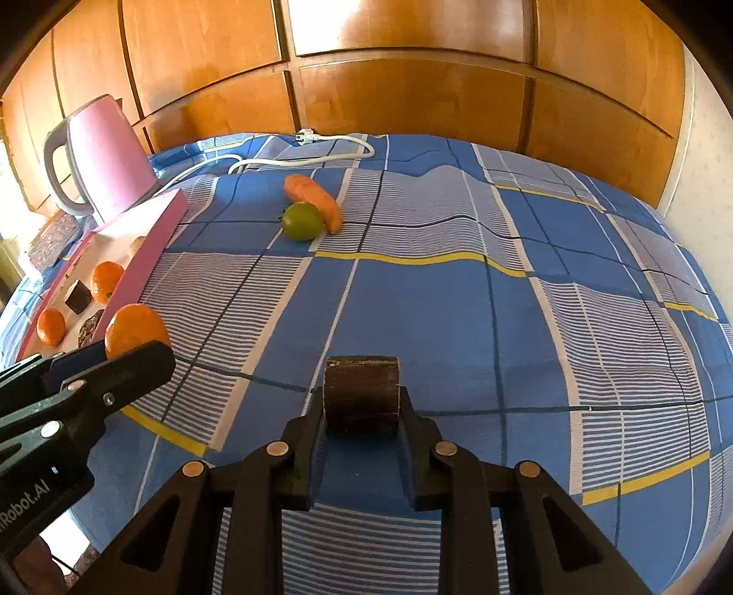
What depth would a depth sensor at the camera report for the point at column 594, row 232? 213 mm
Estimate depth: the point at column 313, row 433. 87 mm
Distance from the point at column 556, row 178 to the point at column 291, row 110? 440 mm
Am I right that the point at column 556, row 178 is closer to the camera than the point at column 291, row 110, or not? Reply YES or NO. YES
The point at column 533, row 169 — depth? 306 mm
